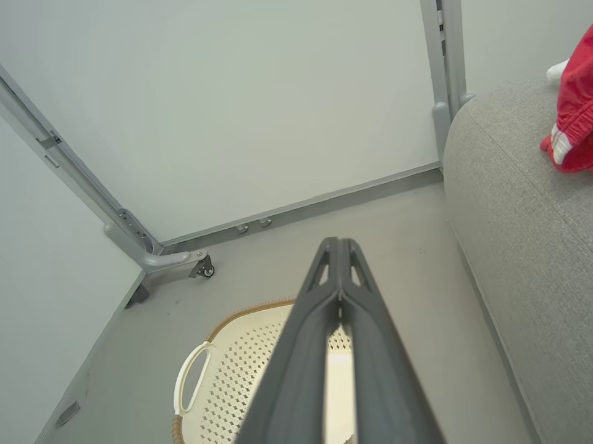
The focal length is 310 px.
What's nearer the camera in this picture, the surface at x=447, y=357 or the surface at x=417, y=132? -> That would be the surface at x=447, y=357.
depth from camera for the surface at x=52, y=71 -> Roughly 28.9 inches from the viewpoint.
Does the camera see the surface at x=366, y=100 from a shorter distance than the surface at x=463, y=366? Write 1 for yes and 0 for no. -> 0
